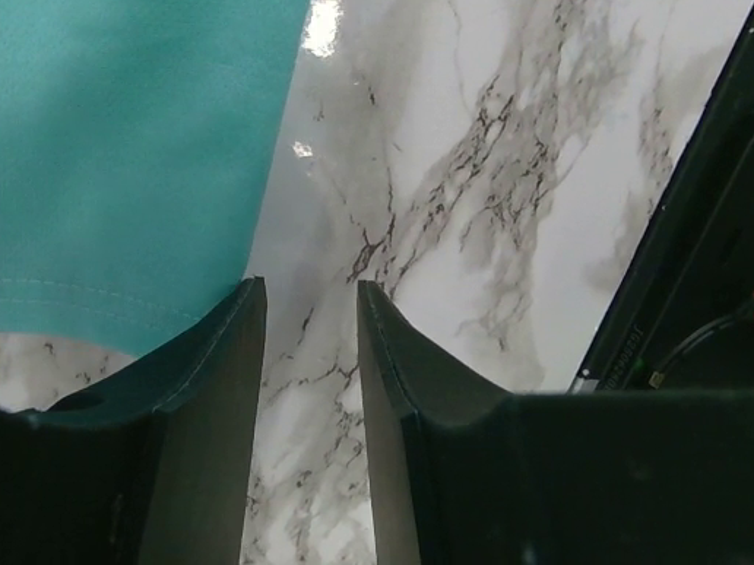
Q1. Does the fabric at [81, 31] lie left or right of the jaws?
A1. left

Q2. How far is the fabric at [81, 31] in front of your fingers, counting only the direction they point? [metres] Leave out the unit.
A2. 0.029

